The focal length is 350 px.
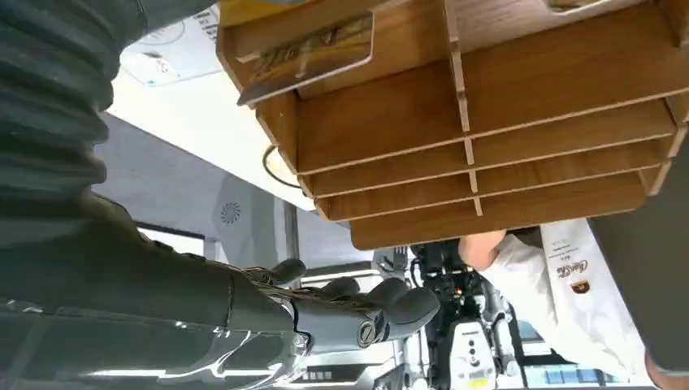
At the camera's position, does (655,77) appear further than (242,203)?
No

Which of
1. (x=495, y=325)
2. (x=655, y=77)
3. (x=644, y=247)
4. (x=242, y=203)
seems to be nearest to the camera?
(x=655, y=77)

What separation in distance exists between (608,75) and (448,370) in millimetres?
1953

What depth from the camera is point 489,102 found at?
185 millimetres

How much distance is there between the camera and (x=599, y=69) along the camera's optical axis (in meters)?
0.171

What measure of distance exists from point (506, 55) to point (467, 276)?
211.9cm

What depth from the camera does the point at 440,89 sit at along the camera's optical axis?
19.9cm

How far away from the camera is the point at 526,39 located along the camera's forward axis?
188 millimetres

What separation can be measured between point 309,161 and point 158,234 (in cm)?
358.0

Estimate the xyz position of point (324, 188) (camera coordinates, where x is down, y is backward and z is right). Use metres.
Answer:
(-0.006, -0.228, -0.013)

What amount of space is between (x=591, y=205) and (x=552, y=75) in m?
0.094

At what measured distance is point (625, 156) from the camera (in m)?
0.200

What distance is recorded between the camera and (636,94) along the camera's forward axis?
162 mm

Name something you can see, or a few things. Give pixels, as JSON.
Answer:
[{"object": "card", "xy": [313, 53]}]

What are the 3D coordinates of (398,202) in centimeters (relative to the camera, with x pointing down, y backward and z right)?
(0.3, -23.7, 3.6)

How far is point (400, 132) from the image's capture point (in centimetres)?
19.9

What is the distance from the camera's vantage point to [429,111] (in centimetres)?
19.7

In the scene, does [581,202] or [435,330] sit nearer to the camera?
[581,202]
